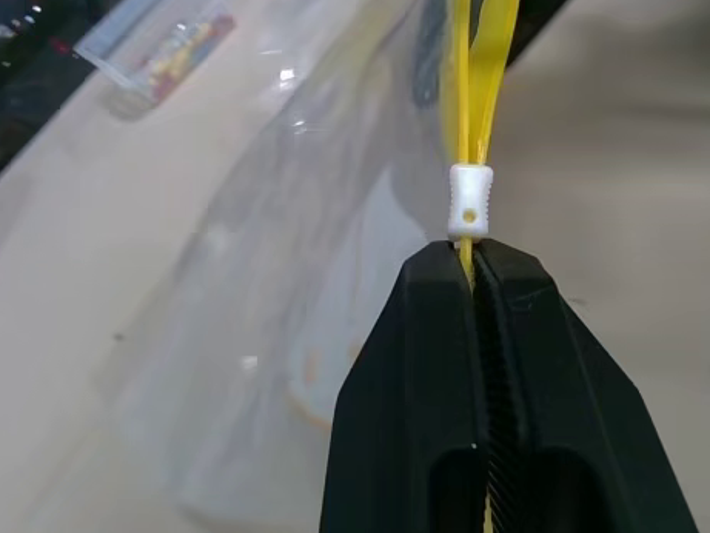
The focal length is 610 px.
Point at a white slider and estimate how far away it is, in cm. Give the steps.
Pixel: (472, 181)
Edges: (469, 237), (471, 166)
Apparent size = √((471 - 469)² + (237 - 166)²) = 71 px
Real size ≈ 1.2 cm
Depth = focal length × real size / apparent size = 610 × 1.2 / 71 = 10.3 cm
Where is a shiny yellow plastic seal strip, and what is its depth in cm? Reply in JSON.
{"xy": [475, 68], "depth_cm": 11.2}
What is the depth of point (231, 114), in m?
0.341
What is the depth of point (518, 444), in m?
0.061
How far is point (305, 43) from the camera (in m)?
0.340
